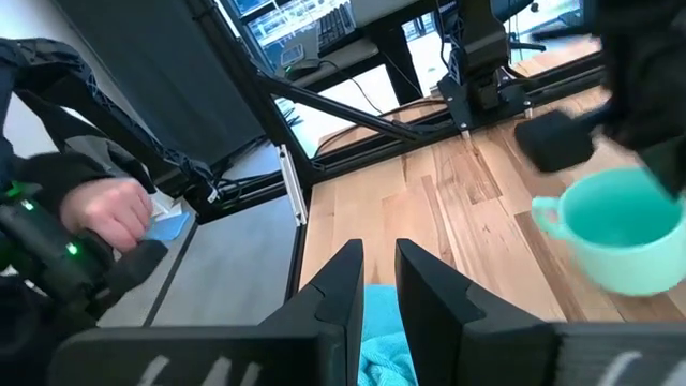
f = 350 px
gripper approach distance the light turquoise mug: 21.4 centimetres
lateral correction for the light turquoise mug: 25.5 centimetres right
